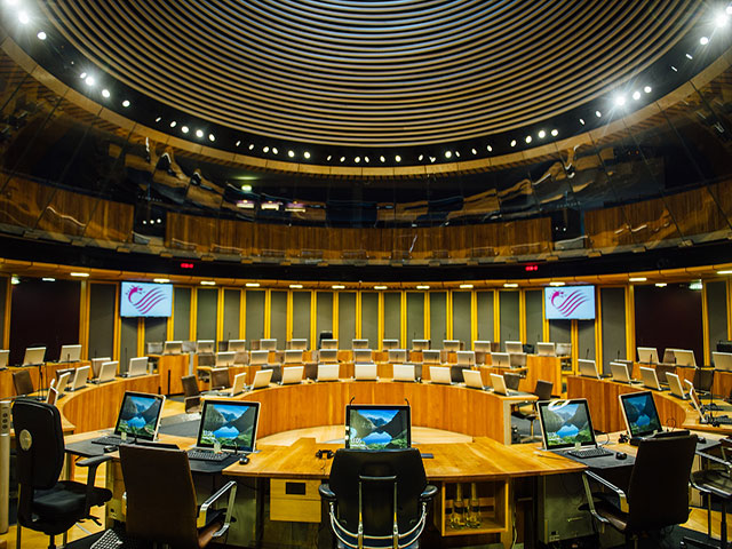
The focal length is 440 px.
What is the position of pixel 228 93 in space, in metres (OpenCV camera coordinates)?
(-3.24, -4.26, 10.26)

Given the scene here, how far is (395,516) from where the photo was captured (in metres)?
2.37

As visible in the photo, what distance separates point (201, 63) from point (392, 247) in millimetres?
7715

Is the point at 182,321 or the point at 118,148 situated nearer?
the point at 118,148

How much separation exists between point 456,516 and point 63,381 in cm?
614

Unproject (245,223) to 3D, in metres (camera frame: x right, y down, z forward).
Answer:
(-3.83, -1.62, 13.87)

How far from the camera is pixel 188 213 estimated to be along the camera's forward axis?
12828 millimetres

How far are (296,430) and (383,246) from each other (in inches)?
313

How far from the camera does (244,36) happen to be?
9258 millimetres

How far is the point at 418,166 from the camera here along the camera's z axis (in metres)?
13.2

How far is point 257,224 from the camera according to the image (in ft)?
46.0

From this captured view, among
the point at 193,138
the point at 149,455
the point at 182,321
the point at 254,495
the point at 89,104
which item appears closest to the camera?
the point at 149,455

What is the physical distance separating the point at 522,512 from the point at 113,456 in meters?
3.30

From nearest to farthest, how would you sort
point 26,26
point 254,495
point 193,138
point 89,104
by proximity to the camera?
point 254,495 < point 26,26 < point 89,104 < point 193,138

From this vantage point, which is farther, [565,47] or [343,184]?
[343,184]

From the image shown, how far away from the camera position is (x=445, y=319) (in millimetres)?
14672

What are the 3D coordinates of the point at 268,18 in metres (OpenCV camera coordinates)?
(-2.06, -5.38, 9.20)

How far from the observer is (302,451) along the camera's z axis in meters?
3.78

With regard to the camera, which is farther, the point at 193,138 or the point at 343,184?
the point at 343,184

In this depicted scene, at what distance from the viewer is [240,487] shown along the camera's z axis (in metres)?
3.56

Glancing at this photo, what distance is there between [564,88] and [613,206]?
3287 mm

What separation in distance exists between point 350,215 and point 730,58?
9982 millimetres

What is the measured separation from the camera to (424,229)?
1432 cm
